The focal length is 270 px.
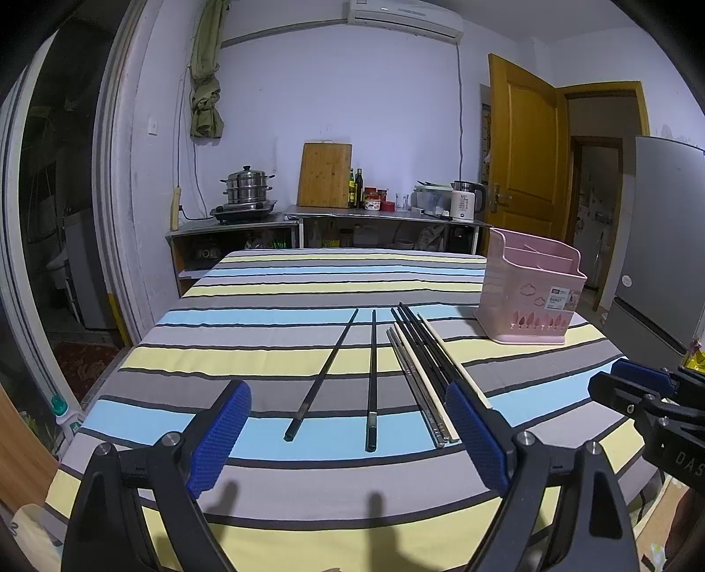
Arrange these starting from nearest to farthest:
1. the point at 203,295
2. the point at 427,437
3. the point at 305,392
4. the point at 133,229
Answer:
the point at 427,437 < the point at 305,392 < the point at 203,295 < the point at 133,229

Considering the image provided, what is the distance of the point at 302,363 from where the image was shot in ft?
0.936

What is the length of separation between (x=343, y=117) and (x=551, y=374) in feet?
5.923

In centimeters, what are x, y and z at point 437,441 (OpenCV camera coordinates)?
(7.1, 10.9, 19.4)

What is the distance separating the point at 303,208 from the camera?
4.954 feet

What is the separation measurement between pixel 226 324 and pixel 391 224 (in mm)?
1533

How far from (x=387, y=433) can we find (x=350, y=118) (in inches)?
72.23

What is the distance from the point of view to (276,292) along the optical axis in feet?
1.478

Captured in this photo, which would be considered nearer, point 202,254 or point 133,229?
point 133,229

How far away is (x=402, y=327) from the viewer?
358 mm

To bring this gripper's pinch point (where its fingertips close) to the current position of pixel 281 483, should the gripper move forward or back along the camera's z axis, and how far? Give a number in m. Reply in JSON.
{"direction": "forward", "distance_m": 0.028}

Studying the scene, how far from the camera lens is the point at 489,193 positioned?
1413mm

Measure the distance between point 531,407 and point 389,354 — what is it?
171 mm

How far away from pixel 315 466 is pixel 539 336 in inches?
13.37

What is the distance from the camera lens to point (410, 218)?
1346mm

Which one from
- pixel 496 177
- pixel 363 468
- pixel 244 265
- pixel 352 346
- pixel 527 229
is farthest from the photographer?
pixel 527 229

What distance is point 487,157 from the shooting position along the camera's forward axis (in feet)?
4.522

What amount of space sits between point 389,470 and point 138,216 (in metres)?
1.363

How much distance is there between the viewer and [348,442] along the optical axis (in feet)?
0.642

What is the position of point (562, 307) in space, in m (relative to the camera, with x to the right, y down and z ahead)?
(0.300, 0.000, 0.294)

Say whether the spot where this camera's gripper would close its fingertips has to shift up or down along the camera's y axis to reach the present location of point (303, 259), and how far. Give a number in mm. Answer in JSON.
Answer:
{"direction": "up", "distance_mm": 149}

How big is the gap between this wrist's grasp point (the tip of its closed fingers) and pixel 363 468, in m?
0.095

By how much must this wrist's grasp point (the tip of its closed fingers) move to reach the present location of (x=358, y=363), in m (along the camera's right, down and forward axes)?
(0.009, 0.025, 0.159)

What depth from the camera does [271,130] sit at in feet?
4.684

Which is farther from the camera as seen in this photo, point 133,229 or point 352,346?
point 133,229

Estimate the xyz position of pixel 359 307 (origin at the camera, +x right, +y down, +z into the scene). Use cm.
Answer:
(1.4, 0.0, 41.0)

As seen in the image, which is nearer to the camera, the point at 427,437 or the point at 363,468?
the point at 363,468
